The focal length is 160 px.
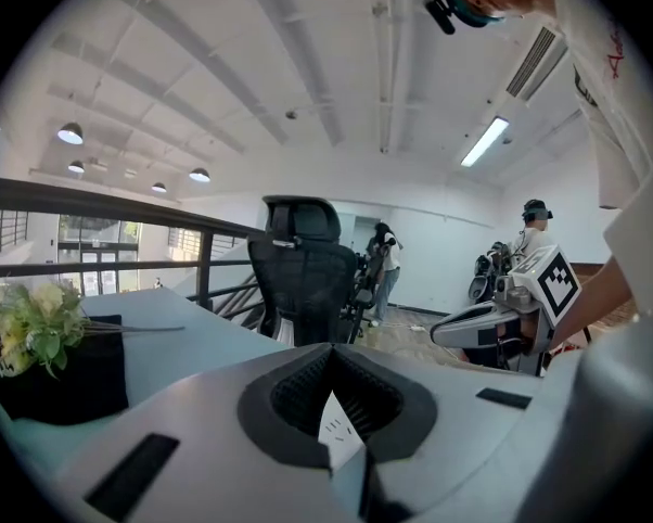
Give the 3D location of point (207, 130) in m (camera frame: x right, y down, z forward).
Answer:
(-2.944, -3.232, 2.883)

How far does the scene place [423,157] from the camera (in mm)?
3055

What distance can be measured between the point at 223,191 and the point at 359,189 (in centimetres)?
414.2

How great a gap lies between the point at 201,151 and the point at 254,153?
1.707 meters

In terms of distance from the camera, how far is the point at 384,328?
2.226 m

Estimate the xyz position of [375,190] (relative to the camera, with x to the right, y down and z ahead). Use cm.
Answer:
(109.5, -159.3, 339.6)

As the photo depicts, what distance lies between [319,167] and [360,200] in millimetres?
1341

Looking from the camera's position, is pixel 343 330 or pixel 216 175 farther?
pixel 216 175

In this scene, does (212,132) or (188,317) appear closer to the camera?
(188,317)

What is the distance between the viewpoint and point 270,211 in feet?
2.080

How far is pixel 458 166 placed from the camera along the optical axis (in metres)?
2.800

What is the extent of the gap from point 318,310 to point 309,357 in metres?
0.655

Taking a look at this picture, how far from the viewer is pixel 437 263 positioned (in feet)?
10.201

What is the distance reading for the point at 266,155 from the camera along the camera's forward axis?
405.5cm

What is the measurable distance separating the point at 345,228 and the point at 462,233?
2.925m

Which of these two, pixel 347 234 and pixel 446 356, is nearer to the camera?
pixel 446 356

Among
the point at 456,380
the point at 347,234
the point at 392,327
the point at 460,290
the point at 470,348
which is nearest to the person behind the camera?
the point at 456,380

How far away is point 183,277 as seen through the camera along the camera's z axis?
1.924 meters

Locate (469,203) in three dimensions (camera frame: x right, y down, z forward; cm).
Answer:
(318.0, -131.4, 284.0)

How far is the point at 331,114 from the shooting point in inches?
104.05

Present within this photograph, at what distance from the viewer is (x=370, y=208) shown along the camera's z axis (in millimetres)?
4086

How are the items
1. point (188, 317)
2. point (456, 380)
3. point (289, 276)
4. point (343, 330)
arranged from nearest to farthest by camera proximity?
point (456, 380)
point (188, 317)
point (289, 276)
point (343, 330)

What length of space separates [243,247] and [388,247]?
8.152 ft
